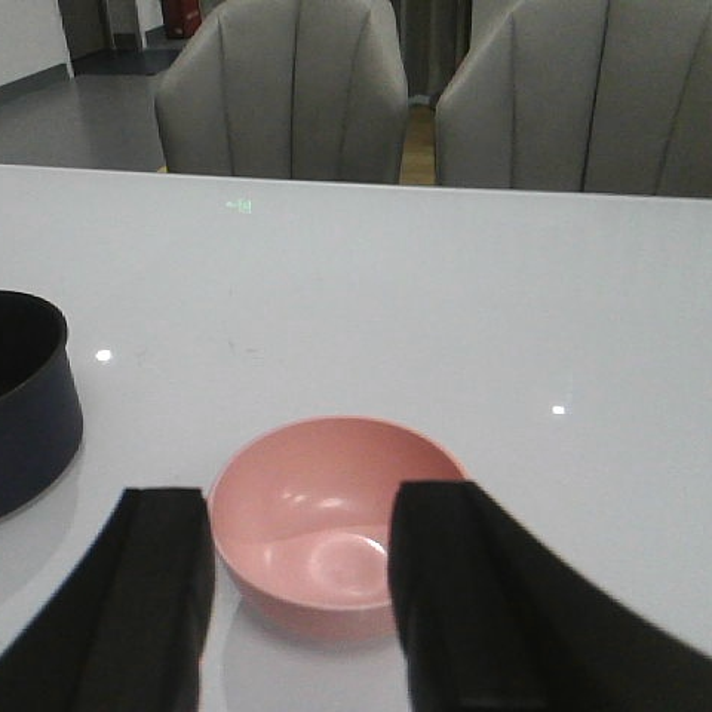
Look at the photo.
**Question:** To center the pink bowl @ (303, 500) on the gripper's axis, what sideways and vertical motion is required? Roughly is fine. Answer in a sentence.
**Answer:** The in-plane displacement from the gripper axis to the pink bowl @ (303, 500) amounts to 1 centimetre right and 16 centimetres down.

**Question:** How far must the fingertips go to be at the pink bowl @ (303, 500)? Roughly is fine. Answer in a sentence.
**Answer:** The pink bowl @ (303, 500) lies roughly 31 centimetres from the fingertips.

